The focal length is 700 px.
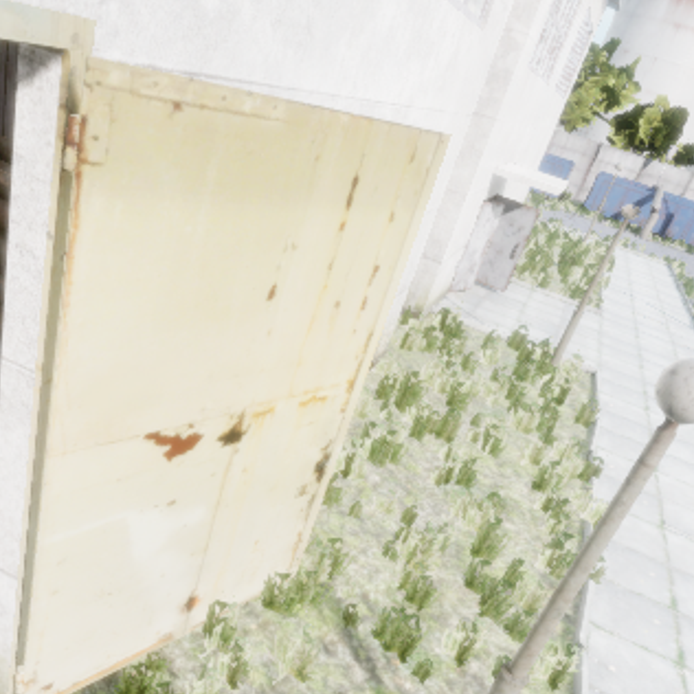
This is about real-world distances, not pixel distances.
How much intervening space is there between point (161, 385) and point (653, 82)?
3244 inches

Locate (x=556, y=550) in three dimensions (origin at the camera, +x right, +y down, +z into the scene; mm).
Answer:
(2347, 2323, 7856)

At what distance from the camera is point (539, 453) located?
1025cm

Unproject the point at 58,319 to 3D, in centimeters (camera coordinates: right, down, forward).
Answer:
(-134, -11, 322)

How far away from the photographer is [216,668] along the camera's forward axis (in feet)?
16.7

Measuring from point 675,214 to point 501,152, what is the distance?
105 feet

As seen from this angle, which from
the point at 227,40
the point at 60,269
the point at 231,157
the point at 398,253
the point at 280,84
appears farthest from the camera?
the point at 398,253

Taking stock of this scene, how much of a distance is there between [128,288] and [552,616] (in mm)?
2944

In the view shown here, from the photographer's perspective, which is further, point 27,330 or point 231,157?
point 231,157

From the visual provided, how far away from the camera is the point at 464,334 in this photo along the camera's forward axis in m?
15.4

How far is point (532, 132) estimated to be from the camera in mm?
21382

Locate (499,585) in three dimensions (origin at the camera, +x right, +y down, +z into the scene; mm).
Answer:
(1525, 2415, 6895)

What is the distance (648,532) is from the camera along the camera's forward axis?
9501mm

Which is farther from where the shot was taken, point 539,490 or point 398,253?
point 539,490

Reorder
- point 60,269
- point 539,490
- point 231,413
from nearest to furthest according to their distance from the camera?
point 60,269 → point 231,413 → point 539,490

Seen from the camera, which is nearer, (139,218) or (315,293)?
(139,218)

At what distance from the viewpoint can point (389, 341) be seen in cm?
1264

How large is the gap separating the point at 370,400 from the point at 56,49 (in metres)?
7.50

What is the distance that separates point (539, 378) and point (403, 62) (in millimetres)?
8443

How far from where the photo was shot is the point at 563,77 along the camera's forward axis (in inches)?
949

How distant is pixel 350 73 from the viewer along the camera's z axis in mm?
5833

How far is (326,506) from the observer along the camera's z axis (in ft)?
25.2

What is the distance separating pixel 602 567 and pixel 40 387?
6.50 metres
